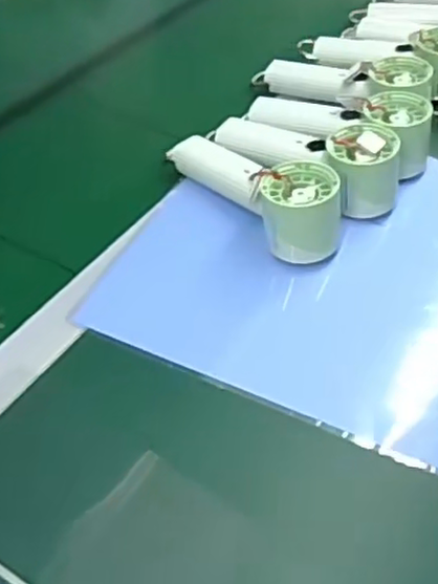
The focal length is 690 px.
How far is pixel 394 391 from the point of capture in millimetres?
563

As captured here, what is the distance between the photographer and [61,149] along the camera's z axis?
0.694 meters

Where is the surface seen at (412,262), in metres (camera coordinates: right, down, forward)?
(0.185, -0.029, 0.646)

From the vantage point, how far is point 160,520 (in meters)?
0.473

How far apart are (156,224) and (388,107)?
0.787ft

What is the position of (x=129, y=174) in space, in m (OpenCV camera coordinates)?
(-0.085, -0.116, 0.683)

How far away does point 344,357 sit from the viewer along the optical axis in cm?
59.7

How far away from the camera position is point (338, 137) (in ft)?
1.931

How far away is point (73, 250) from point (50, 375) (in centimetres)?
11.7

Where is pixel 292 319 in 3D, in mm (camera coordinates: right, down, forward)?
(66, 22, 610)

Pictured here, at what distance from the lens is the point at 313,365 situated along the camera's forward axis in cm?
58.6

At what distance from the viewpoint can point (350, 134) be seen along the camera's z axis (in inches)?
23.13

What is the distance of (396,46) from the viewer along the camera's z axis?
2.355ft

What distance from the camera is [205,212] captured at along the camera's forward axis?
60.9 cm
